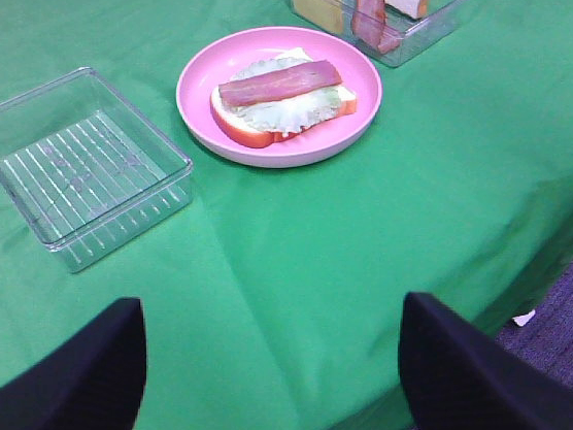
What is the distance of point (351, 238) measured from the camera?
43.8cm

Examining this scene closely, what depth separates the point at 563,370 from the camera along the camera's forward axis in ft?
3.555

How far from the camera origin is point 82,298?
1.317ft

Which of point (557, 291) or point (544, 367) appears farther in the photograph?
point (557, 291)

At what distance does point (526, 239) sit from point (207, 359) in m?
0.296

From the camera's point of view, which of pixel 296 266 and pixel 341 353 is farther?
pixel 296 266

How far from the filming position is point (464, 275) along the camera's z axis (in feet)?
1.420

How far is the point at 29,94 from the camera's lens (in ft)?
1.602

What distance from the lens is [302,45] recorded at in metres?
0.579

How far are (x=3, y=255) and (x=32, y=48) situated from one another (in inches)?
12.30

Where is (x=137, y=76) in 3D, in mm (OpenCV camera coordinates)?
(-172, -159, 578)

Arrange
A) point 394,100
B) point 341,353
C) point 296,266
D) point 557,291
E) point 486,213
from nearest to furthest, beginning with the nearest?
point 341,353 < point 296,266 < point 486,213 < point 394,100 < point 557,291

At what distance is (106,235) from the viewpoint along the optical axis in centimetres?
41.1

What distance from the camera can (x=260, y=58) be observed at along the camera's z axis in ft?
1.900

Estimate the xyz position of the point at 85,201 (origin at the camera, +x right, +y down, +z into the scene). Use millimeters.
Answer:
(-185, -12, 462)

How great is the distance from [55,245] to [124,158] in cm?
14.6

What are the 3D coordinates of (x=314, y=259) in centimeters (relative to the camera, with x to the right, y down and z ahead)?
(2.3, 3.7, 42.4)

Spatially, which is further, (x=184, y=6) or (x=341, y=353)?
(x=184, y=6)

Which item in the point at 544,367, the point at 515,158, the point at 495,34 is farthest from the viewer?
the point at 544,367

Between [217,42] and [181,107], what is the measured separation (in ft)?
0.352

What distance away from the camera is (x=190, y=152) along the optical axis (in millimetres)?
502

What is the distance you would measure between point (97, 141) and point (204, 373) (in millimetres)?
273

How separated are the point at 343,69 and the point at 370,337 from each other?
30.5 cm
